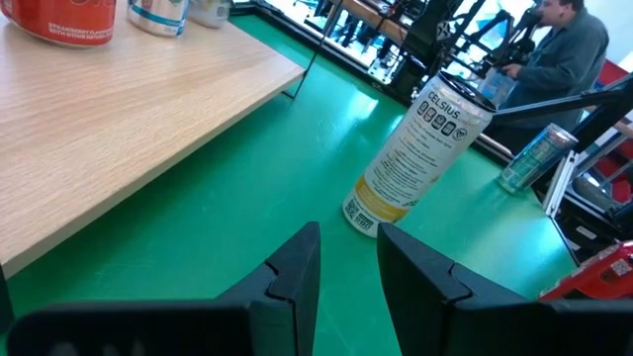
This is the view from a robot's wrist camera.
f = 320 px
<question>Relative to the gripper, where exactly is the red can @ (73, 23): left/right, above/below, ahead/behind?
[A] 7.3 in to the left; 3.3 in up; 6.0 in forward [B] 7.3 in to the left; 3.3 in down; 6.0 in forward [C] 7.3 in to the right; 3.3 in down; 6.0 in forward [D] 7.3 in to the right; 3.3 in up; 6.0 in forward</question>
<answer>[A] 7.3 in to the left; 3.3 in up; 6.0 in forward</answer>
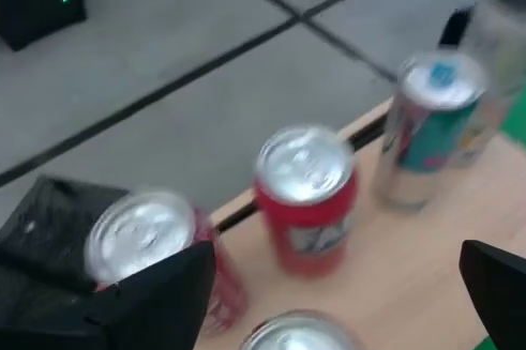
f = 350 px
<question>Relative to the gripper, where exactly is the silver can @ (445, 81): left/right, above/below, ahead/behind?
[A] 3.0 in to the right; 1.9 in down; 5.1 in forward [B] 3.0 in to the left; 1.9 in up; 5.1 in forward [C] 3.0 in to the right; 1.9 in up; 5.1 in forward [D] 3.0 in to the left; 1.9 in down; 5.1 in forward</question>
<answer>[C] 3.0 in to the right; 1.9 in up; 5.1 in forward</answer>
